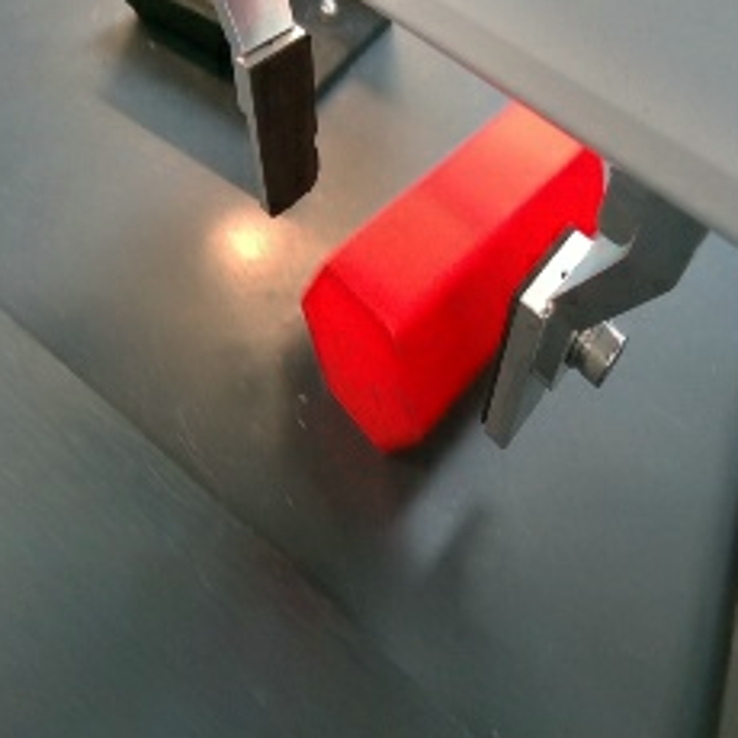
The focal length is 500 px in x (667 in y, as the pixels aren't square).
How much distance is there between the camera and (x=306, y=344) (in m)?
0.177

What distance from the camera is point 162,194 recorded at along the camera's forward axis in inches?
8.23

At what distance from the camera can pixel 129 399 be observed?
164mm

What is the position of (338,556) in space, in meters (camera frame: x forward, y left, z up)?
(0.143, 0.009, -0.040)

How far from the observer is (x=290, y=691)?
0.326ft

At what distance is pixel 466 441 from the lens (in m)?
0.162

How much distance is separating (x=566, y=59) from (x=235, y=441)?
124 mm

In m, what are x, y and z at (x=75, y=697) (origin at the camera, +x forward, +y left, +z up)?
(0.078, 0.047, -0.039)

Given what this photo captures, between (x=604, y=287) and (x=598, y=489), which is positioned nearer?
(x=604, y=287)

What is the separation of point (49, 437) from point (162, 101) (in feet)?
0.525

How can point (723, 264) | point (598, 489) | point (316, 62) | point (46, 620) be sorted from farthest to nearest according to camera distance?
point (316, 62) → point (723, 264) → point (598, 489) → point (46, 620)

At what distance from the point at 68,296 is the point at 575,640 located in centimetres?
18.9

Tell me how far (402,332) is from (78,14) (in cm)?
26.2

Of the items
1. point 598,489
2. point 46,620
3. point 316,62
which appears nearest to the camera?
point 46,620

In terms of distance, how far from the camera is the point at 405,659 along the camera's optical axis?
0.131 metres

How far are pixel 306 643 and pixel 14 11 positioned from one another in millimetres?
306

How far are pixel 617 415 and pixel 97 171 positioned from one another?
0.219 m

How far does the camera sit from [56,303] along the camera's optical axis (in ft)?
0.592

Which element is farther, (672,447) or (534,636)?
(672,447)

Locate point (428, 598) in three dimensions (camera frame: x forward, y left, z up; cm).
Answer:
(13.9, -1.6, -4.8)

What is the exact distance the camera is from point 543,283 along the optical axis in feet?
0.351

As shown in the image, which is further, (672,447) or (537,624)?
(672,447)

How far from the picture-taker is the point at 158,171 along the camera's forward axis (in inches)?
8.50
